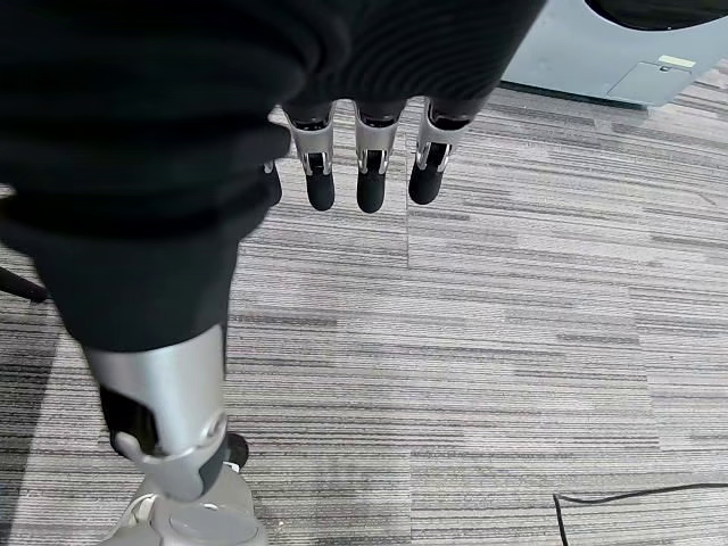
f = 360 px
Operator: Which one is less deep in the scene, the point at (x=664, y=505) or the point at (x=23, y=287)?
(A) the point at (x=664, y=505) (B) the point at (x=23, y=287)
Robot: B
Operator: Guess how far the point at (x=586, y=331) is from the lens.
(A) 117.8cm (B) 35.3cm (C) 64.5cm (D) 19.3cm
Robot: C
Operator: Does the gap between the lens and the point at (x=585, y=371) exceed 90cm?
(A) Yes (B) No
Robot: B
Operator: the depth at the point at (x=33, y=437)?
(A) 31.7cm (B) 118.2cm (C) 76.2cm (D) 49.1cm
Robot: D
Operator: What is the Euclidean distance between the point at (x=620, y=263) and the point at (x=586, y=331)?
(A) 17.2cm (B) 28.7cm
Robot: A
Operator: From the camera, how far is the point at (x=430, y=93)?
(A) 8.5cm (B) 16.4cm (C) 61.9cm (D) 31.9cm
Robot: A
